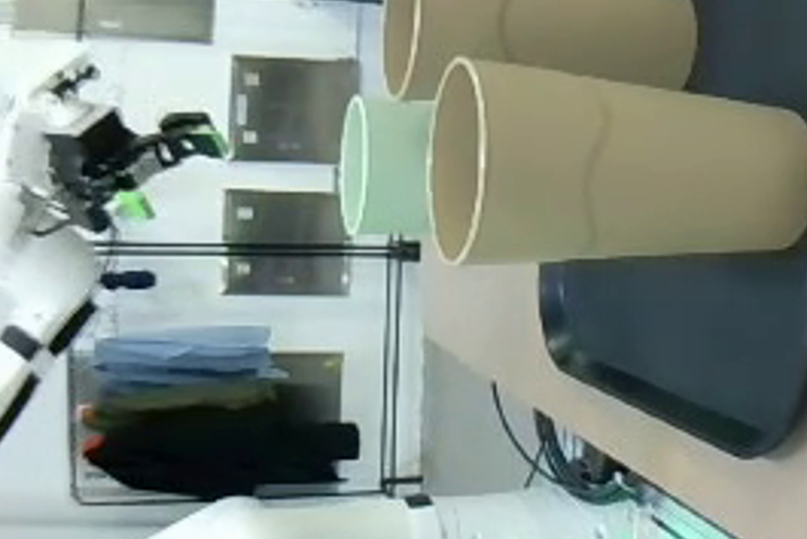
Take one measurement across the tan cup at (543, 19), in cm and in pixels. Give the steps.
Actual size ≈ 17.0 cm
Edges: (385, 19), (695, 19)
Size in the image = 695 - 385 = 310 px
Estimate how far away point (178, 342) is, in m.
4.08
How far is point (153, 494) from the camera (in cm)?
408.3
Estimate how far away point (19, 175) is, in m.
0.96
